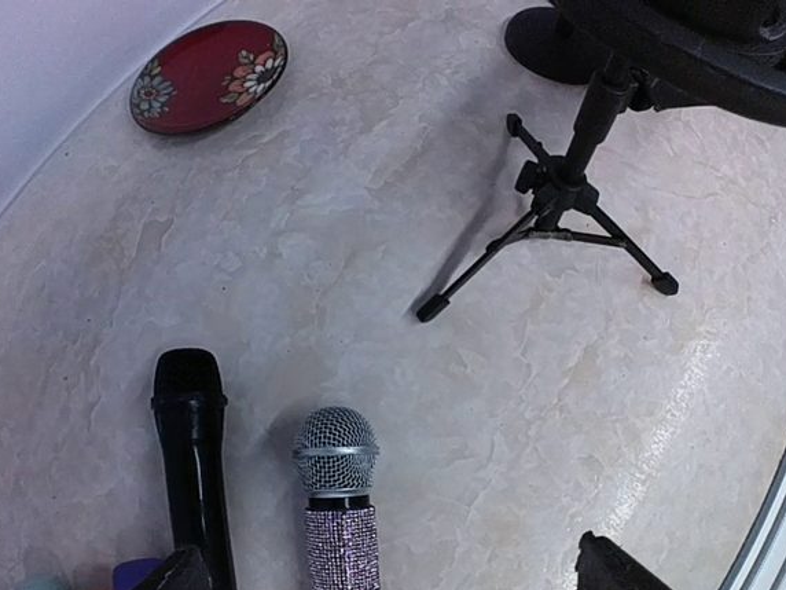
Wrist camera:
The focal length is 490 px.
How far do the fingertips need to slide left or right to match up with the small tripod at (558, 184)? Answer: right: 103 millimeters
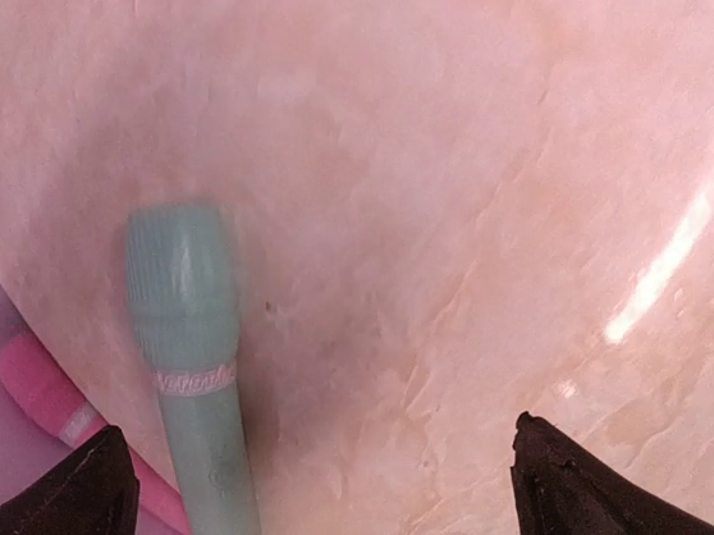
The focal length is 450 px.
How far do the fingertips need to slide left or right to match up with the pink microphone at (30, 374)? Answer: left: 169 millimeters
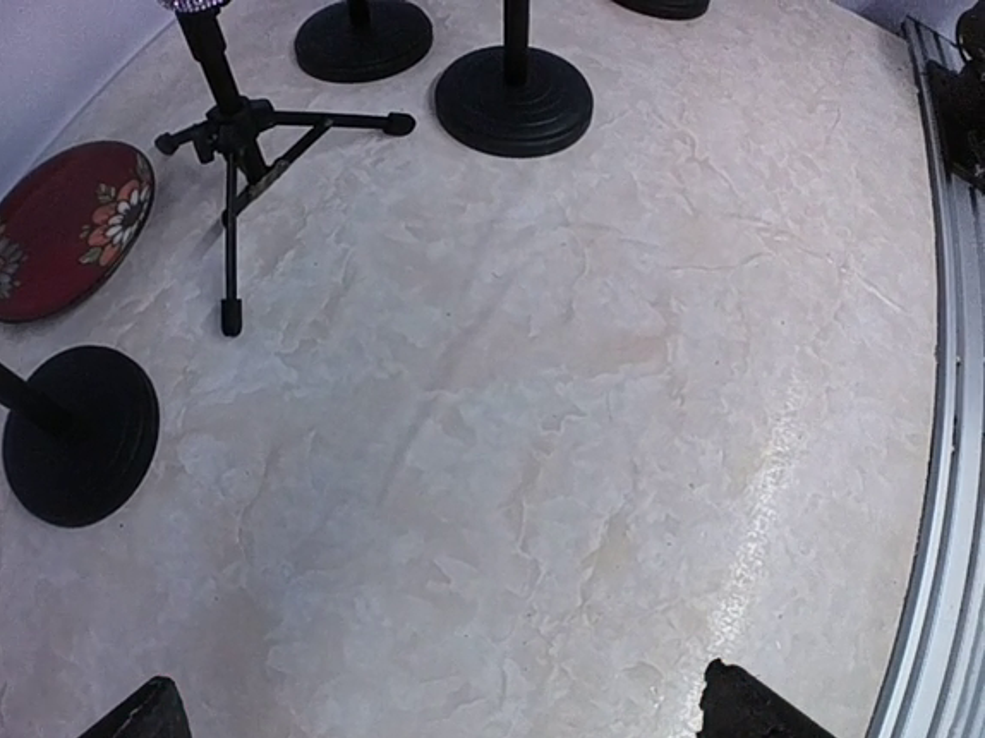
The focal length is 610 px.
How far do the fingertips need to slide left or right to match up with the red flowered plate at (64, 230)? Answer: left: 270 millimeters
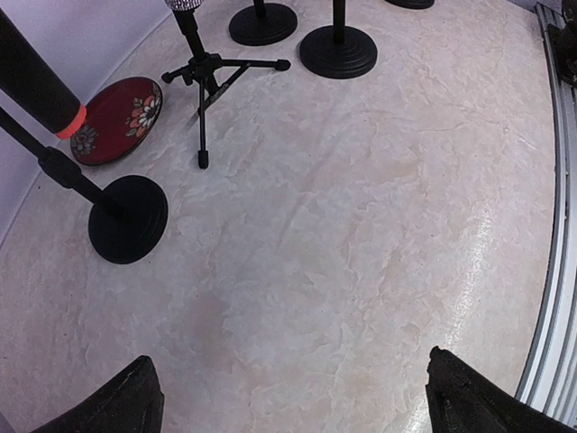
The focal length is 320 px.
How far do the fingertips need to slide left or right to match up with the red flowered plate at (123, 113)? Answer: left: 245 millimeters
